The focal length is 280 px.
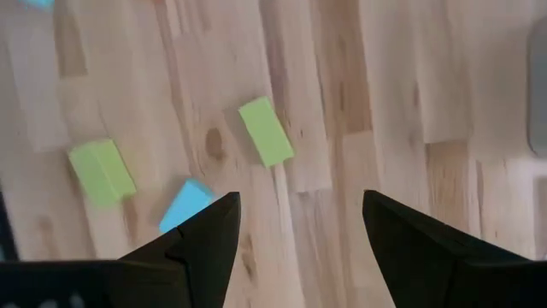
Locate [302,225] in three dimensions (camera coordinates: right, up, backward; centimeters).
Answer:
(2.5, -7.2, -28.5)

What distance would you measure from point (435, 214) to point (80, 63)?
1.287 feet

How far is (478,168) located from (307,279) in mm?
201

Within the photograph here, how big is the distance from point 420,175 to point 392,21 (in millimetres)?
146

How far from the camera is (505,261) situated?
0.056 m

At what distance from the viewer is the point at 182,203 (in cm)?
27.8

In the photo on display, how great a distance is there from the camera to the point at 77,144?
29.6 centimetres

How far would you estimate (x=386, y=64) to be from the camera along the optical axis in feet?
0.837

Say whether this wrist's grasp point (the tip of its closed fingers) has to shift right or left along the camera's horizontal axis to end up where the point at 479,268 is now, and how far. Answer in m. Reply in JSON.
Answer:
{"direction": "right", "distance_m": 0.028}

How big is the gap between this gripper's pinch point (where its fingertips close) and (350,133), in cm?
17.3

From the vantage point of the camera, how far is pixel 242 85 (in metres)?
0.272

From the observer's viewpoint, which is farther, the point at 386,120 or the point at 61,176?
the point at 61,176

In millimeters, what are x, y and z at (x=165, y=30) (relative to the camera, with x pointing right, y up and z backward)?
(-112, 124, -273)

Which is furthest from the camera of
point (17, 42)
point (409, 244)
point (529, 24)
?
point (17, 42)

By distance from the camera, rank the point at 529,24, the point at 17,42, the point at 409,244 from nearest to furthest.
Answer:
1. the point at 409,244
2. the point at 529,24
3. the point at 17,42

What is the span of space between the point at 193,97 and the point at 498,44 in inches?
11.26

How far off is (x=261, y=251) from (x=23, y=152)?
0.285 metres

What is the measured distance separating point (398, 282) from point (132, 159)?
0.287m

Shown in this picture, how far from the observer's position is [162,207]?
0.295 m

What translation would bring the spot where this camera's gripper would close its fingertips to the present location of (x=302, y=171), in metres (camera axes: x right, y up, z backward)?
(0.014, 0.002, -0.169)

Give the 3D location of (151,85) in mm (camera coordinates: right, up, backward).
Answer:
(-129, 71, -281)

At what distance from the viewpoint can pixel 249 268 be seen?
0.971ft

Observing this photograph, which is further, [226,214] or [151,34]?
[151,34]

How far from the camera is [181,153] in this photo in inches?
11.28

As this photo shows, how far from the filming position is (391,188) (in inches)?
10.68

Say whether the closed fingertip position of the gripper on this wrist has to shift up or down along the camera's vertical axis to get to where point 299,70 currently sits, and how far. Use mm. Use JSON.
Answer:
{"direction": "up", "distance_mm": 99}
